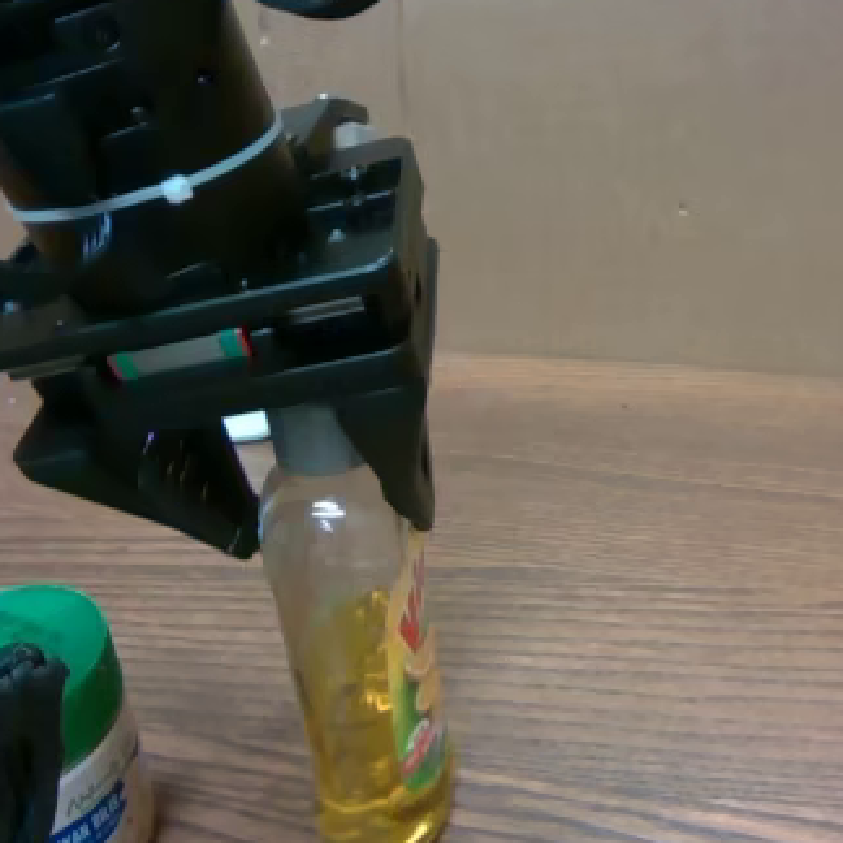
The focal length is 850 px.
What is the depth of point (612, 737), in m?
0.320
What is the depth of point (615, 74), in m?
0.556
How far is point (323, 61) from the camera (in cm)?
58.4
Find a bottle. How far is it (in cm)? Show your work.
Pixel: (342, 547)
Endpoints: (283, 640), (428, 620)
Size in pixels = sqrt((428 - 283)^2 + (640 - 620)^2) = 146 px
Physical size: about 4.1 cm
Distance = focal length * physical size / size in pixels = 850 * 4.1 / 146 = 23.9 cm
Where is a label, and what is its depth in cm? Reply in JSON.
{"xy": [412, 643], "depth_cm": 24.3}
